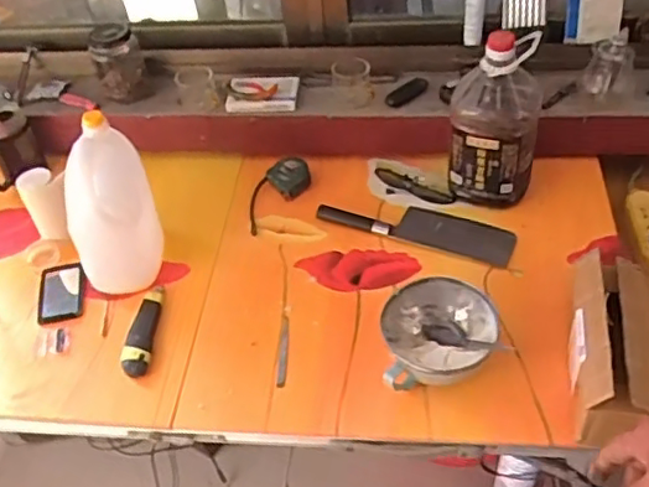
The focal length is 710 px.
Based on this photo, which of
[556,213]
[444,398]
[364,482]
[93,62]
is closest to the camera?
[444,398]

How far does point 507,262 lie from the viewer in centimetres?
103.7

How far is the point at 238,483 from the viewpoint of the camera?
54.94 inches

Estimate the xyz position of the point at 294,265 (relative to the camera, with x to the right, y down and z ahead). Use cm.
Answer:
(-4.8, 3.5, 112.1)

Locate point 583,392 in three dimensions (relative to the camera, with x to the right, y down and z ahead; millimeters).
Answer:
(285, 163, 784)

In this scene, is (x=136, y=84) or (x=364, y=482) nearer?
(x=136, y=84)

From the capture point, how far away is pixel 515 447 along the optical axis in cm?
86.1

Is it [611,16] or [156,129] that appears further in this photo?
[156,129]

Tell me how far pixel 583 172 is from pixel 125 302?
2.431ft

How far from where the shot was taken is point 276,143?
1.235 metres

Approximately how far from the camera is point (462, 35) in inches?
47.41

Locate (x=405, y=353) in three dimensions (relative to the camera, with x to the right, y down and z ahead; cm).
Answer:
(10.0, 13.6, 87.5)

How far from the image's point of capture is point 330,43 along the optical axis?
123.6 cm

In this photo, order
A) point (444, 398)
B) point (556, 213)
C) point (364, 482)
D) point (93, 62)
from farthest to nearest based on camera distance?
point (364, 482) → point (93, 62) → point (556, 213) → point (444, 398)

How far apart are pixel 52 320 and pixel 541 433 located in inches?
27.22

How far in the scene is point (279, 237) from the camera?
45.19 inches

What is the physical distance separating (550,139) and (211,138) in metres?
0.566

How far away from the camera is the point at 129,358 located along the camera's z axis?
953 mm

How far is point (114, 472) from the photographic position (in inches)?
54.14

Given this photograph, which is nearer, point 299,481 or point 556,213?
point 556,213

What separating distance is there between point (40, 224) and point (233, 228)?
0.993 feet

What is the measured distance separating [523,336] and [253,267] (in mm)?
425

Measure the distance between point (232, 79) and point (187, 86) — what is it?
0.304 ft
